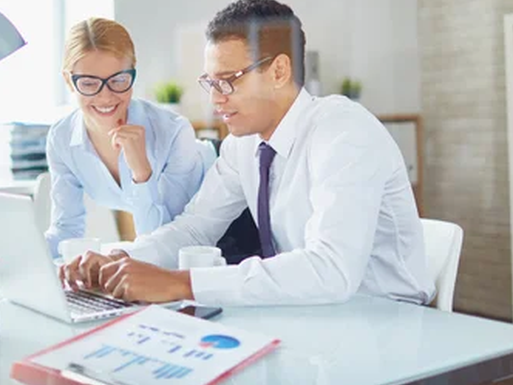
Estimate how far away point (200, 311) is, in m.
1.074
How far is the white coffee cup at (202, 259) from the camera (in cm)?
123.2
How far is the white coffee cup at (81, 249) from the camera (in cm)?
134.0
